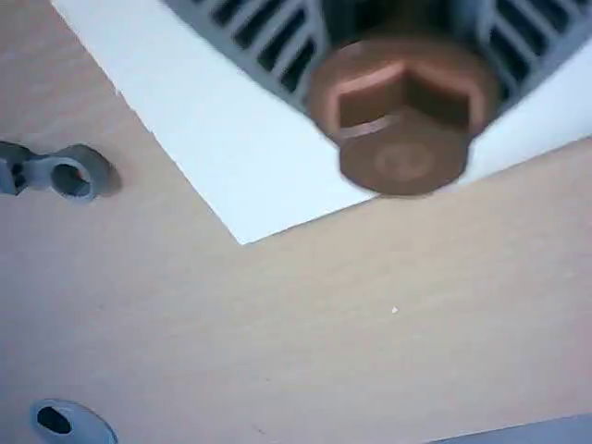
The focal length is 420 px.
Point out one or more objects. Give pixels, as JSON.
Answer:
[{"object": "copper bolt", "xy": [400, 129]}]

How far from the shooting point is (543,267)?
16.1 centimetres

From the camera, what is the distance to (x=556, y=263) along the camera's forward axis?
16.0 cm

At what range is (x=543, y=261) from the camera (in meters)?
0.160
